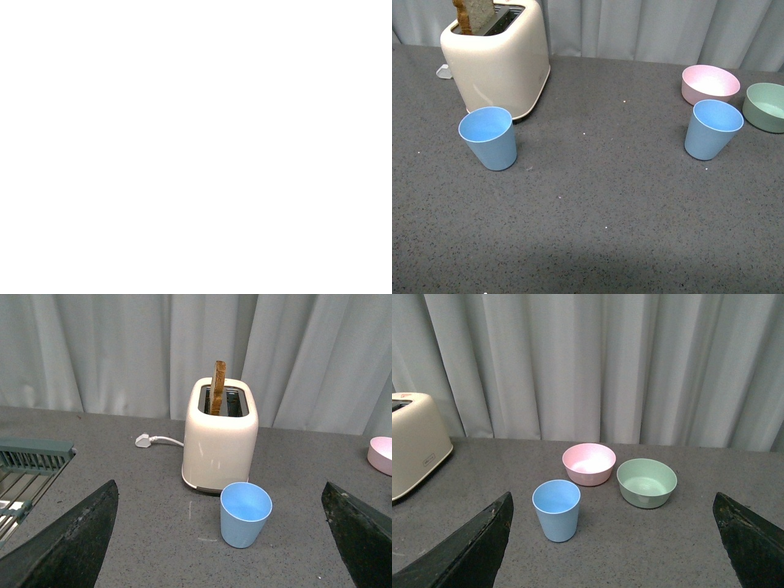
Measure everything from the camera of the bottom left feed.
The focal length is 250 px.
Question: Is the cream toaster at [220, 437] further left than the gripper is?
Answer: no

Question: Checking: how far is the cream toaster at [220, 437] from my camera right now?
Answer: 40.8 cm

